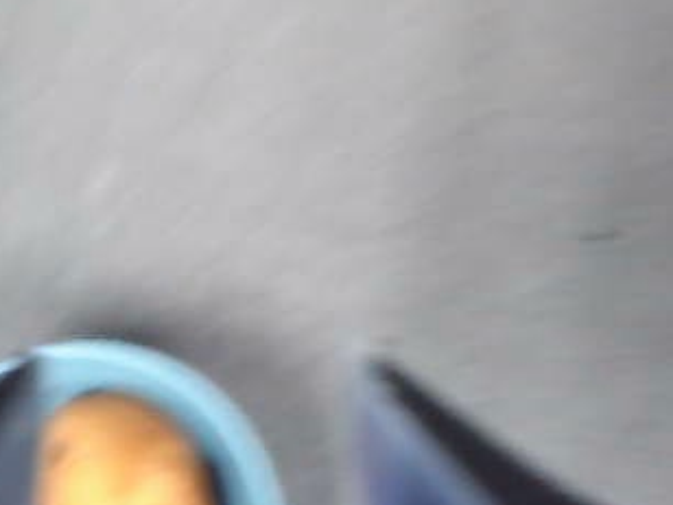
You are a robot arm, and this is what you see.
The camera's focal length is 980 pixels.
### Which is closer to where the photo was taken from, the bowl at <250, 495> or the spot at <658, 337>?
the bowl at <250, 495>

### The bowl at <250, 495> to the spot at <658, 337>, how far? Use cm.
15.9 centimetres

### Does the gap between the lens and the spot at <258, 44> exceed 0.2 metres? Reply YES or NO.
YES

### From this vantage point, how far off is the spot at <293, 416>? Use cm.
34.9 centimetres

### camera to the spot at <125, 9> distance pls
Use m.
0.381 metres

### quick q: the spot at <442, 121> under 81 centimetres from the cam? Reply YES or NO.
YES

